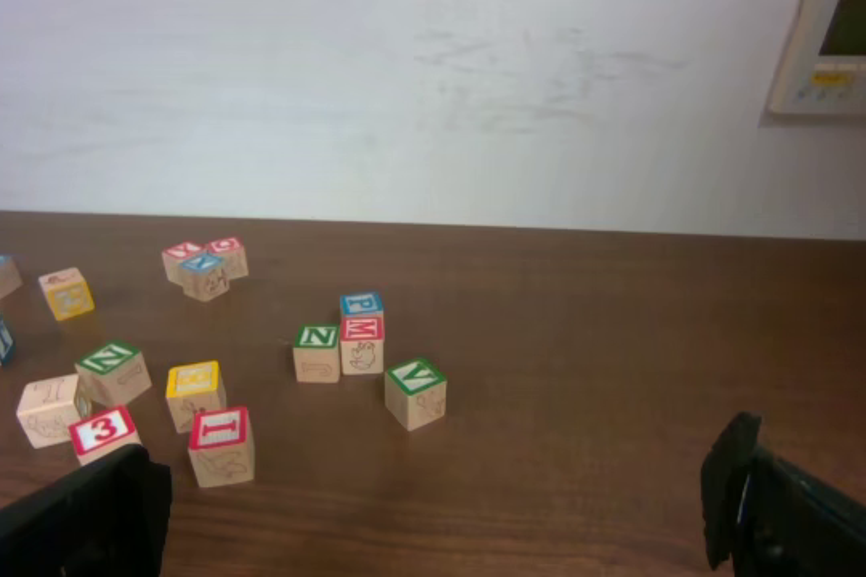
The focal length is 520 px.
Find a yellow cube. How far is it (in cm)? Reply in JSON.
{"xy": [66, 289], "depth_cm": 43.5}
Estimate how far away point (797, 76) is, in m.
0.511
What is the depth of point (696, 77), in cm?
52.7
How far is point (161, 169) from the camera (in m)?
0.613
